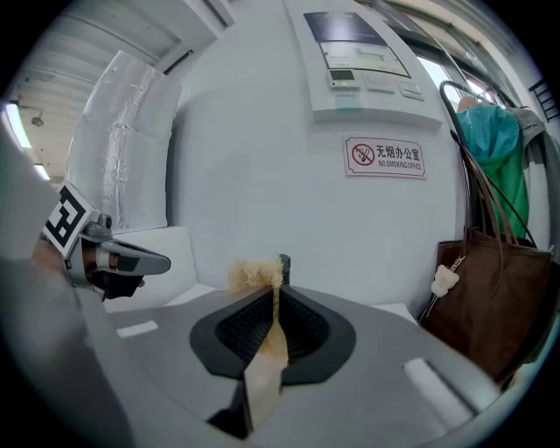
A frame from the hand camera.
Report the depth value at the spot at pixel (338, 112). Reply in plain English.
That's 28.2cm.
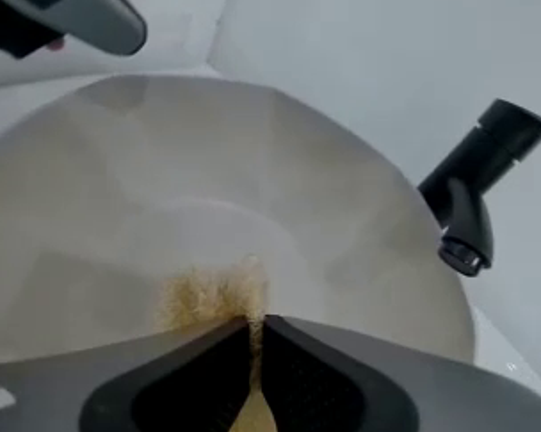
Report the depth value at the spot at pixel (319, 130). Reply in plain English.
That's 20.2cm.
